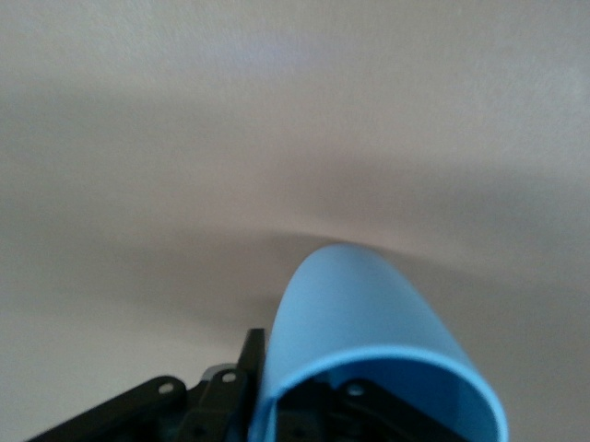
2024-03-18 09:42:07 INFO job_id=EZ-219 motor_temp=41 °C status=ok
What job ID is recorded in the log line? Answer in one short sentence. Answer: The job ID is EZ-219.
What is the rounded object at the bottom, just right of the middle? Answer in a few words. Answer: A blue cup
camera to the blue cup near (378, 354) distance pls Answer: 10.1 cm.
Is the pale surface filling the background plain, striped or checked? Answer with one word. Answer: Plain
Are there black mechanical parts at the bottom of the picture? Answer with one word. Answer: Yes
